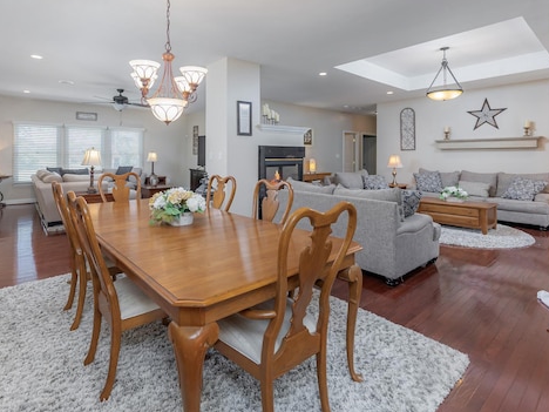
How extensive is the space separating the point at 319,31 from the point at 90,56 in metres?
3.17

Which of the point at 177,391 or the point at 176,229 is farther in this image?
the point at 176,229

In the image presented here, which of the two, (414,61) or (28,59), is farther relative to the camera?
(414,61)

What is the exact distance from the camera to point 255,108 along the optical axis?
4.89 metres

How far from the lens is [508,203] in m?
5.73

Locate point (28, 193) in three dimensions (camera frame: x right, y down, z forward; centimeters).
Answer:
(-625, -33, 800)

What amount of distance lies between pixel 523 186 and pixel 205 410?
255 inches

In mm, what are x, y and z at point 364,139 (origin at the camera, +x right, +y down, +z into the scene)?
(2992, -2279, 11309)

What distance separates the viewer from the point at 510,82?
633 cm

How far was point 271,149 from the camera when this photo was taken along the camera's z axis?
507cm

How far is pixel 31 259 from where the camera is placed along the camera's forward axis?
3.68m

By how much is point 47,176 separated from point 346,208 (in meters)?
6.81

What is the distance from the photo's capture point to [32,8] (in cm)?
296

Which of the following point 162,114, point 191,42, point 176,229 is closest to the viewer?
point 176,229

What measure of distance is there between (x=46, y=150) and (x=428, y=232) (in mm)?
8838

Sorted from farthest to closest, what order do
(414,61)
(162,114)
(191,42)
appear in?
(414,61)
(191,42)
(162,114)

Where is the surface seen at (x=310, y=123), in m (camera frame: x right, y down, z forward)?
(0.95, -2.28, 9.11)

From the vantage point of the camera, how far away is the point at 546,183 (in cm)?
586

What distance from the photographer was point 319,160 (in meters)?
9.29

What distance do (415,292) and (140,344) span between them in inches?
90.8

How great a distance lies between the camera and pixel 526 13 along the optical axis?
336 cm

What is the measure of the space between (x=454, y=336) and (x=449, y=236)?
3.02 metres
